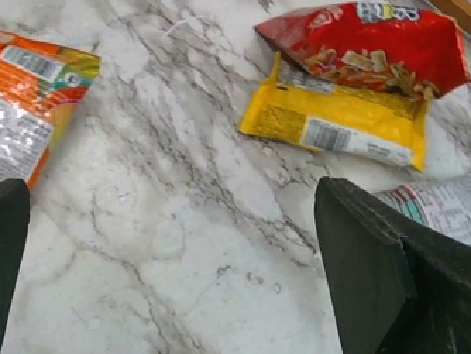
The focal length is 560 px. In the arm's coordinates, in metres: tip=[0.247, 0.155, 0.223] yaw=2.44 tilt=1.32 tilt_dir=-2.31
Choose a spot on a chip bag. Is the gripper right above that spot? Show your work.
Chip bag: at (365, 45)
Spot straight below the gripper: (135, 294)
Error right in the image ≈ 0.130 m
Error up in the image ≈ 0.133 m
Image right, in the arm's axes = (cos(yaw), sin(yaw)) = (cos(2.44), sin(2.44)) = (-0.764, 0.645)
Image up, in the arm's axes = (-sin(yaw), cos(yaw)) = (-0.645, -0.764)
Move = error right · image right + error up · image up = 0.130 · (-0.764, 0.645) + 0.133 · (-0.645, -0.764) = (-0.185, -0.018) m
New position = tip + move = (0.247, 0.155) + (-0.185, -0.018) = (0.062, 0.137) m
Length of the move = √((-0.185)² + (-0.018)²) = 0.186 m
Lined up (within 0.02 m)? 0.186 ≥ 0.02, so no
